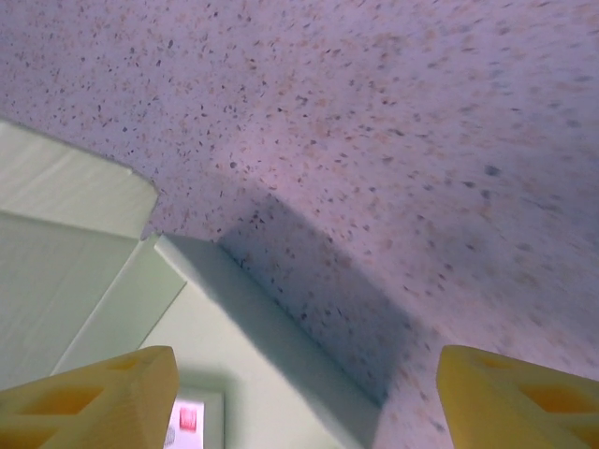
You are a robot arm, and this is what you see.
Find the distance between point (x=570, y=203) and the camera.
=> 0.124 m.
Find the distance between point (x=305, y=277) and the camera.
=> 0.156 m.
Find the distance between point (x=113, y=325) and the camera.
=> 0.160 m.
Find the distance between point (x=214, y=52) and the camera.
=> 0.183 m.
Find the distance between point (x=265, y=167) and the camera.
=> 0.167 m.
